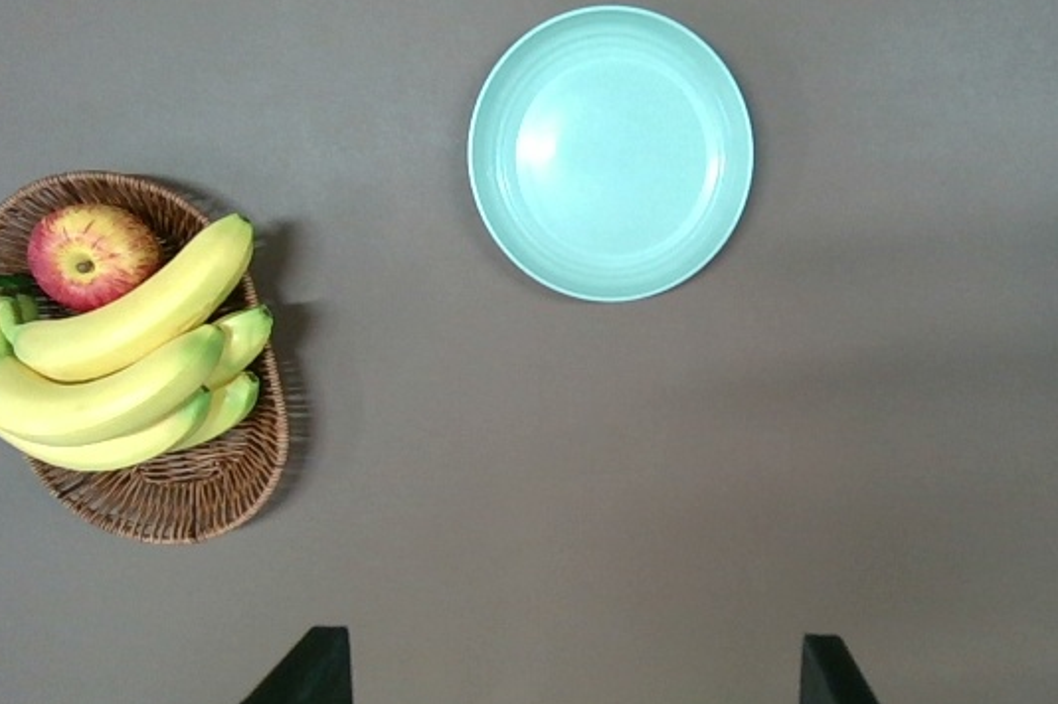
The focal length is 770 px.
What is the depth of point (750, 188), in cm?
56.5
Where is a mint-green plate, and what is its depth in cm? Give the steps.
Position in the image: (612, 147)
Edge pixels: (611, 6), (611, 301)
Size in pixels = 301 − 6 = 295 px
Physical size ≈ 19.9 cm
Distance from the camera = focal length × physical size ÷ size in pixels = 770 × 19.9 ÷ 295 = 51.9 cm
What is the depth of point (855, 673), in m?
0.13
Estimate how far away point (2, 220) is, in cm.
52.1
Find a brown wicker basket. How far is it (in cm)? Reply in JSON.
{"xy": [190, 497], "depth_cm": 59.7}
